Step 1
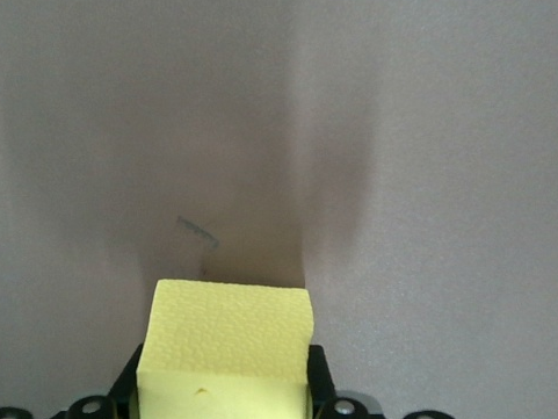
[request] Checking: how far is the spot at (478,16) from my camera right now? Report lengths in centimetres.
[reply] Its depth is about 16.2 cm.
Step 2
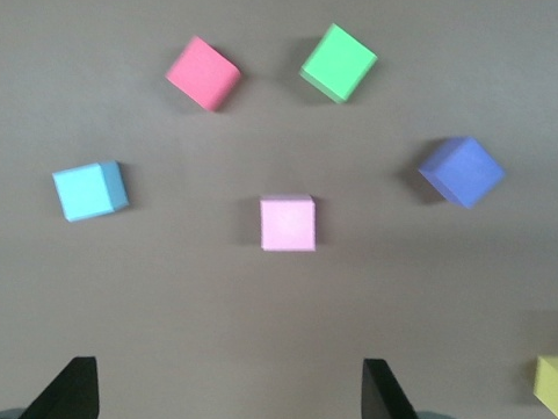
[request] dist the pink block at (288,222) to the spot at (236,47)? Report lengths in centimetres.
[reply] The distance is about 23.1 cm.
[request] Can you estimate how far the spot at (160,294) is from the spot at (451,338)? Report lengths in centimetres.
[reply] About 41.2 cm apart.
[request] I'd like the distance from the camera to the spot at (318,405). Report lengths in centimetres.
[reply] Estimated at 65.2 cm.
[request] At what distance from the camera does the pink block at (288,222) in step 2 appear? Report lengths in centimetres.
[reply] Around 54.5 cm.
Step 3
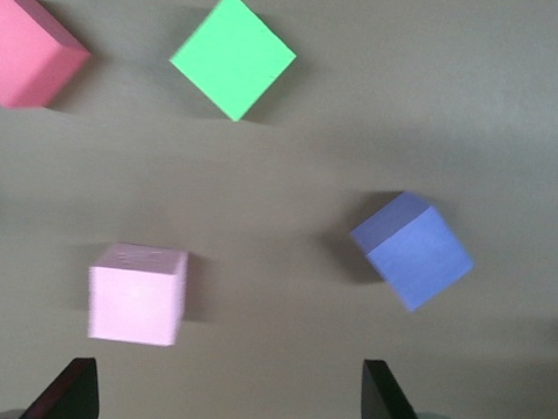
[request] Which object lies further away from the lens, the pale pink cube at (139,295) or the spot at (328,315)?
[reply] The farther one is the spot at (328,315).
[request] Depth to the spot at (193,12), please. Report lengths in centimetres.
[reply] Close to 34.7 cm.
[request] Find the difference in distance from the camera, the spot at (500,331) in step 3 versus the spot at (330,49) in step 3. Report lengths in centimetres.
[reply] Looks like 6.7 cm.
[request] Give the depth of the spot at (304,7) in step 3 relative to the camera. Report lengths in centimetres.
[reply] Roughly 35.2 cm.
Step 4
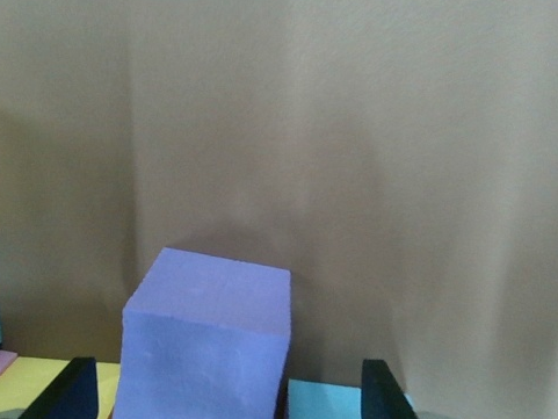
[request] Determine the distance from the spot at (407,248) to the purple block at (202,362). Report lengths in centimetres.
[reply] roughly 10.5 cm
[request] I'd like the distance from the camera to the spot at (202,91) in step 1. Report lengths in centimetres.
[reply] The camera is 17.2 cm from the spot at (202,91) in step 1.
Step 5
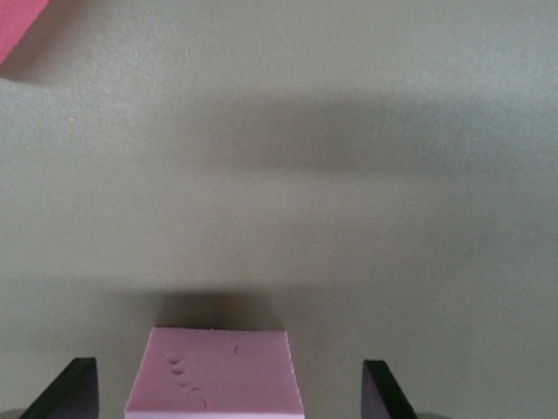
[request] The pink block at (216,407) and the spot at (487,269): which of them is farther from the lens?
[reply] It would be the spot at (487,269).
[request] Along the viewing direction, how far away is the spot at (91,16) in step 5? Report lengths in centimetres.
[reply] Somewhere near 17.4 cm.
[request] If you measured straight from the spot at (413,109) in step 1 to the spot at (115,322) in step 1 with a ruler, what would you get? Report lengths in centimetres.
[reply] Around 15.2 cm, point to point.
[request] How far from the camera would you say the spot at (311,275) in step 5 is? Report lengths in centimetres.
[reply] I'd estimate 20.8 cm.
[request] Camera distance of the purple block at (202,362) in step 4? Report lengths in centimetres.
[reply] It's about 14.9 cm away.
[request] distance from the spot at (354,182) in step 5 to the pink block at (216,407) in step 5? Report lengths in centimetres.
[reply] 10.8 cm or so.
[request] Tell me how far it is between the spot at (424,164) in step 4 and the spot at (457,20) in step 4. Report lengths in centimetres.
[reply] About 5.7 cm.
